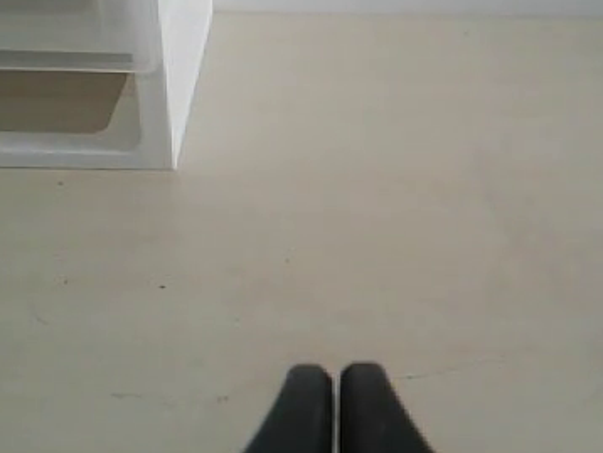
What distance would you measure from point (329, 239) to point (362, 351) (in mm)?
80

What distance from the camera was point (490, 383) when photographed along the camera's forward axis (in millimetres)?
337

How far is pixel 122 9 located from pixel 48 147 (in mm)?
104

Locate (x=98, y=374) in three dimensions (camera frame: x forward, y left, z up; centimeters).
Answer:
(34.3, 8.1, -5.9)

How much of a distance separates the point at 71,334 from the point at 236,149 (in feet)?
0.550

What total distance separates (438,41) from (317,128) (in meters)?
0.163

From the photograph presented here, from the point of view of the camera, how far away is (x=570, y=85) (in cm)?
55.9

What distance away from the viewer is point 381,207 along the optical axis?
439mm

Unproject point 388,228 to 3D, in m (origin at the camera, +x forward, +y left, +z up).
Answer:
(0.425, -0.045, -0.001)

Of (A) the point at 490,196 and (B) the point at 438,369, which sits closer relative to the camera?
(B) the point at 438,369

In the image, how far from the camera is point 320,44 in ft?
2.007

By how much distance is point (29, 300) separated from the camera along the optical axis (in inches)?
14.99

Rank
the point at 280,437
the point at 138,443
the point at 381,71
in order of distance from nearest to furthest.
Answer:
the point at 280,437, the point at 138,443, the point at 381,71

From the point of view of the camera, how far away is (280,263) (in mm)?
401

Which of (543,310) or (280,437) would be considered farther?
(543,310)

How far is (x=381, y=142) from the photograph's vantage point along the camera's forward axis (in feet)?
1.629

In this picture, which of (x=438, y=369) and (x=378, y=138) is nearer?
(x=438, y=369)

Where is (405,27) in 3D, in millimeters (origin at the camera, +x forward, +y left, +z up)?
(640, -81, 155)

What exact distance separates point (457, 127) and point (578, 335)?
19.0 centimetres

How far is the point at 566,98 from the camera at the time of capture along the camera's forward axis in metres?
0.542

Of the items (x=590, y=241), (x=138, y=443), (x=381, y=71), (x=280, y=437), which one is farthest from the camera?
(x=381, y=71)

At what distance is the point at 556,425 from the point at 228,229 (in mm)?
187

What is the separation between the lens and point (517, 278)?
39.0 cm
